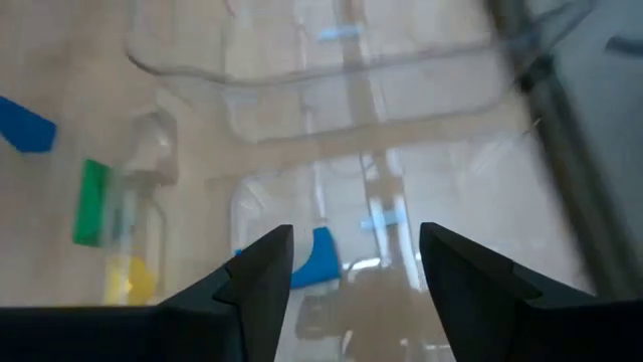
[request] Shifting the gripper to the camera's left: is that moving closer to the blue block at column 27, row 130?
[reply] yes
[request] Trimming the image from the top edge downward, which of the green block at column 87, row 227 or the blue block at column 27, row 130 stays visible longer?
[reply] the green block
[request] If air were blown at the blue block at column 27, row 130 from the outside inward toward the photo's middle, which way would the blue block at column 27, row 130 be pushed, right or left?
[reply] right
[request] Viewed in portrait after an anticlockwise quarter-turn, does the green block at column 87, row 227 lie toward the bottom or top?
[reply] bottom
